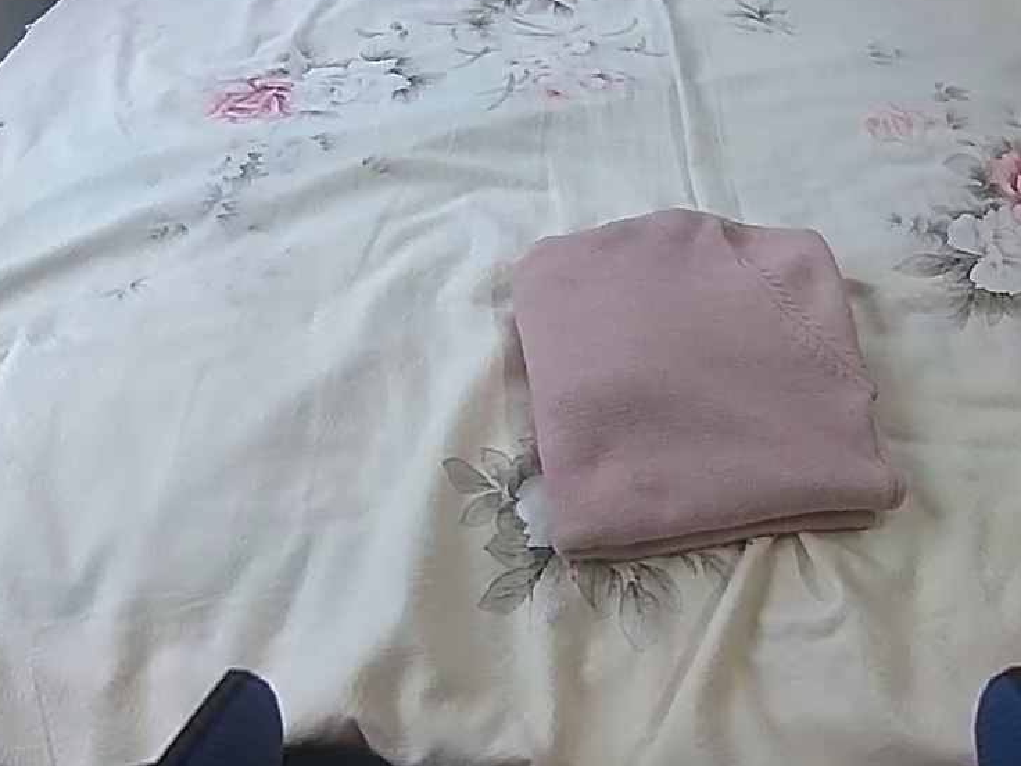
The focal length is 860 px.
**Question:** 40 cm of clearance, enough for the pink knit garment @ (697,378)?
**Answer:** yes

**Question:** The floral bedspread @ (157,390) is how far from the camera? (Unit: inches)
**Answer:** roughly 20.6 in

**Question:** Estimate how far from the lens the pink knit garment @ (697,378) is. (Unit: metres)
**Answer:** roughly 0.530 m

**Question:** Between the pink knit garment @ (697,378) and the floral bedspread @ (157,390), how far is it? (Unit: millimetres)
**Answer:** roughly 367 mm

